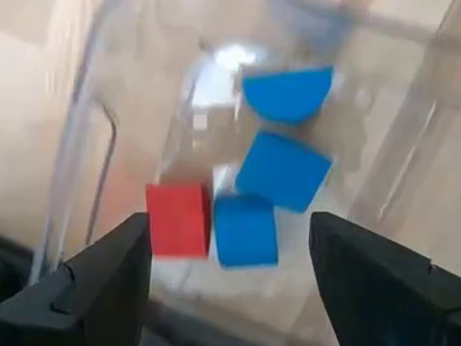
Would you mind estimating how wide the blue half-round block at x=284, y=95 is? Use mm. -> 22 mm
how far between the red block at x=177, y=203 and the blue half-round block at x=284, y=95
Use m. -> 0.072 m
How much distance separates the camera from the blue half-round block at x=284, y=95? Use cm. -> 17.8 cm
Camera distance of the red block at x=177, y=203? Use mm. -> 202 mm
